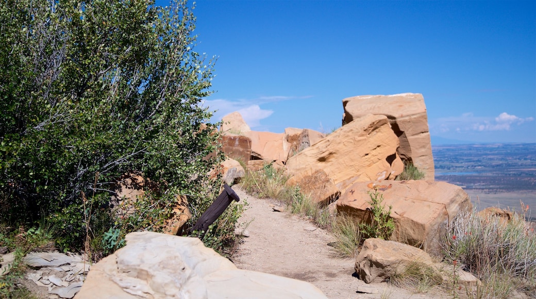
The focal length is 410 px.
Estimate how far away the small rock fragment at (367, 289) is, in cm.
530.9
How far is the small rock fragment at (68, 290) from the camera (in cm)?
414.8
